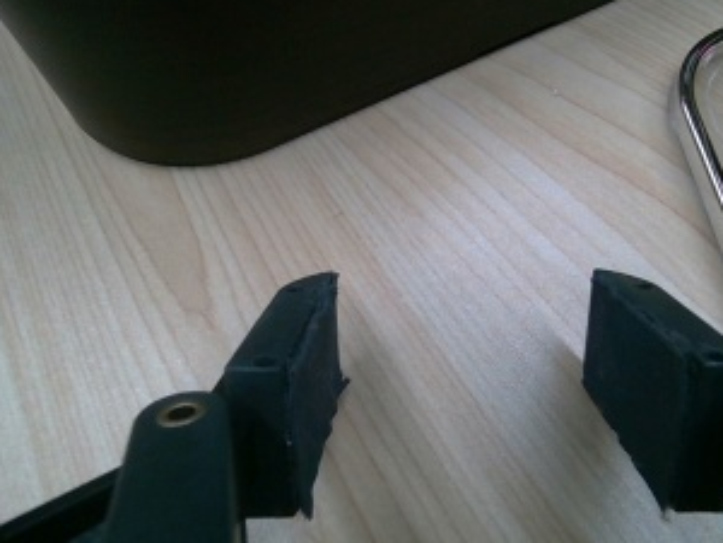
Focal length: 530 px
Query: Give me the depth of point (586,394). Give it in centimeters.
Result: Its depth is about 10.1cm.
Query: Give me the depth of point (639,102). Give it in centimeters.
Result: Its depth is about 14.2cm.
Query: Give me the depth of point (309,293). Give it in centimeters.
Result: Its depth is about 8.4cm.
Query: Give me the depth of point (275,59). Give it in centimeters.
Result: Its depth is about 12.4cm.
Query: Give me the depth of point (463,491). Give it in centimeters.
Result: Its depth is about 9.4cm.
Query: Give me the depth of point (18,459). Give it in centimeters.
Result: Its depth is about 10.7cm.
